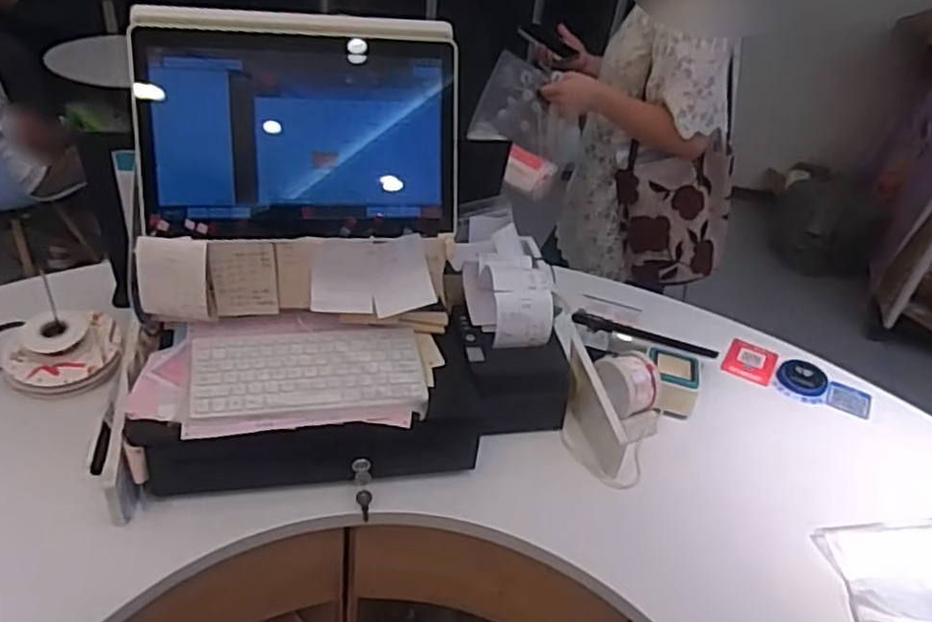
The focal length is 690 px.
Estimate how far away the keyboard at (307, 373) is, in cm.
91.0
